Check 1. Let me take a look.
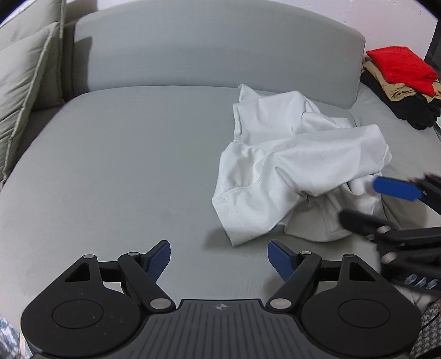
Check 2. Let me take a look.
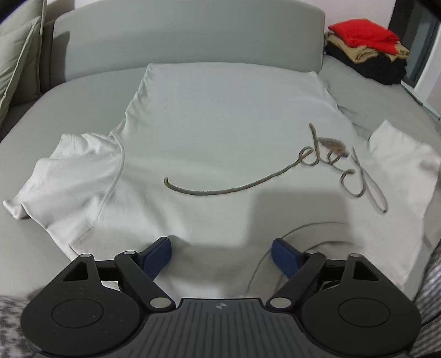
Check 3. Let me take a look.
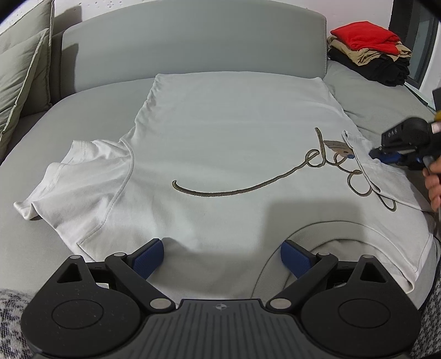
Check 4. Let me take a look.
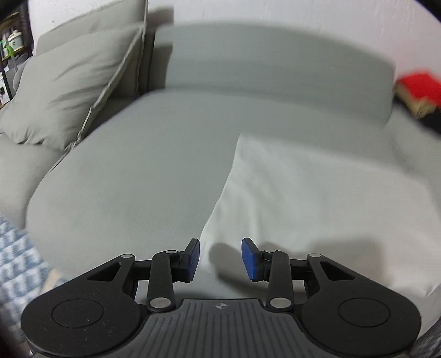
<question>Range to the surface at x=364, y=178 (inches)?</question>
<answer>Seen from the camera, the surface at x=364, y=178 lies at a depth of 11.0 inches.</answer>
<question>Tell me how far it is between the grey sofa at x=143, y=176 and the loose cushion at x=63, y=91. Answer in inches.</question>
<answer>The direct distance between the grey sofa at x=143, y=176 and the loose cushion at x=63, y=91 works out to 15.3 inches.</answer>
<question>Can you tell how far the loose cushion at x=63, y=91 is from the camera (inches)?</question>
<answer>The distance from the camera to the loose cushion at x=63, y=91 is 14.7 inches.</answer>
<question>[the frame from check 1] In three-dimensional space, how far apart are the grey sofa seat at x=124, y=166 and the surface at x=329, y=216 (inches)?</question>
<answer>The surface at x=329, y=216 lies at a distance from the grey sofa seat at x=124, y=166 of about 11.3 inches.</answer>
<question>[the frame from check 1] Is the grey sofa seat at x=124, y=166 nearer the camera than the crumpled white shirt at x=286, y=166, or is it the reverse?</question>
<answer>The grey sofa seat at x=124, y=166 and the crumpled white shirt at x=286, y=166 differ in depth, and the closer of them is the crumpled white shirt.</answer>
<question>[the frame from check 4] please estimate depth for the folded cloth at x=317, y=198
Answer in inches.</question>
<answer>The depth of the folded cloth at x=317, y=198 is 10.2 inches.</answer>
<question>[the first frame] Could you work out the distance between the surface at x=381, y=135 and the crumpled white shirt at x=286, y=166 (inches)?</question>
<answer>From the surface at x=381, y=135 to the crumpled white shirt at x=286, y=166 it is 6.2 inches.</answer>
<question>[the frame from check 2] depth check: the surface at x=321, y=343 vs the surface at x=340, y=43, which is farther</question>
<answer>Between the surface at x=321, y=343 and the surface at x=340, y=43, the one lying at greater depth is the surface at x=340, y=43.</answer>
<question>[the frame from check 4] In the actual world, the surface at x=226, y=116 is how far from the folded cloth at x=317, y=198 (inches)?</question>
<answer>The direct distance between the surface at x=226, y=116 and the folded cloth at x=317, y=198 works out to 10.4 inches.</answer>
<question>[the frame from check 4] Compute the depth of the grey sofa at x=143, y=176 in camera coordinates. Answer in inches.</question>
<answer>Seen from the camera, the grey sofa at x=143, y=176 lies at a depth of 11.9 inches.</answer>
